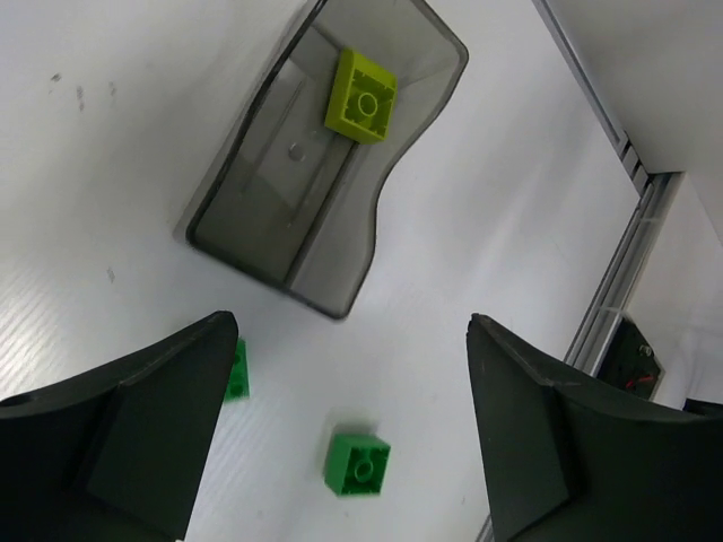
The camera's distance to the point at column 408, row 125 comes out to 29.3 cm.
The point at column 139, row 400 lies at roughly 9.0 cm from the camera.
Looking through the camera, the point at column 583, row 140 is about 40.0 cm away.
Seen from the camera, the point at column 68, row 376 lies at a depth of 20.3 cm.
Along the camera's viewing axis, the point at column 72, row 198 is 19.9 cm out.
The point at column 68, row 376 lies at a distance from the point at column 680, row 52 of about 52.1 cm.
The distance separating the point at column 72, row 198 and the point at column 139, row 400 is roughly 15.1 cm.
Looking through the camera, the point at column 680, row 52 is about 39.1 cm away.
